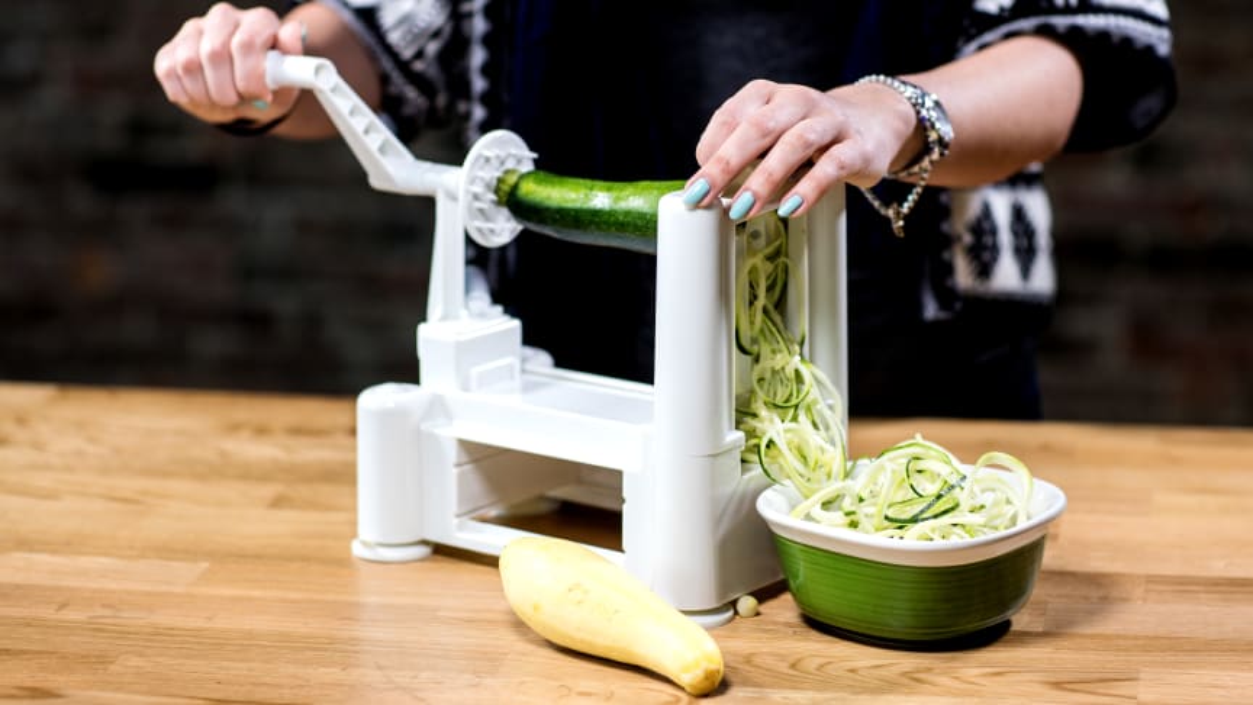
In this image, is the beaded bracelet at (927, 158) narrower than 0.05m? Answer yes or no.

No.

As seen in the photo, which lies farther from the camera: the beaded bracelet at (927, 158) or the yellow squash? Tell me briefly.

The beaded bracelet, by depth.

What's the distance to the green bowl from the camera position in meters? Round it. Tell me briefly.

Approximately 1.2m.

